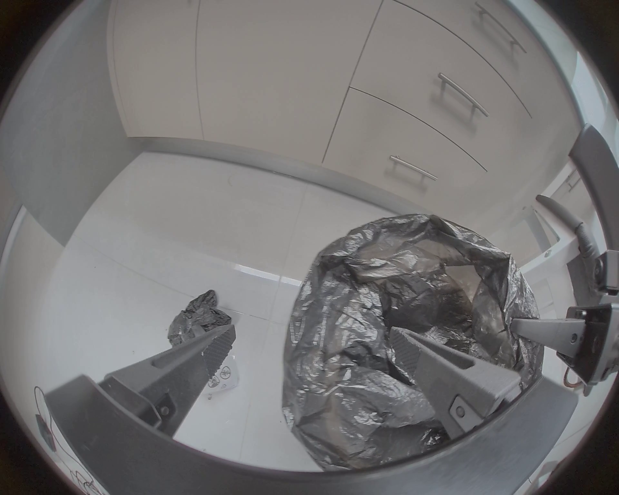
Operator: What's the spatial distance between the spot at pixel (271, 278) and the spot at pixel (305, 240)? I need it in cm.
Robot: It comes to 14 centimetres.
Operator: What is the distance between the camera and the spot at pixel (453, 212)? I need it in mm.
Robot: I'd estimate 470 millimetres.
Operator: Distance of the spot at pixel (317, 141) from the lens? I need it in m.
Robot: 0.39 metres from the camera.
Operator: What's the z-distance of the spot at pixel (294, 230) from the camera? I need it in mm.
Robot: 456 millimetres from the camera.
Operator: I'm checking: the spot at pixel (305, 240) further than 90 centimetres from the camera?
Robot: no
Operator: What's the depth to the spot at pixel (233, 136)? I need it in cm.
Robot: I'd estimate 39 centimetres.
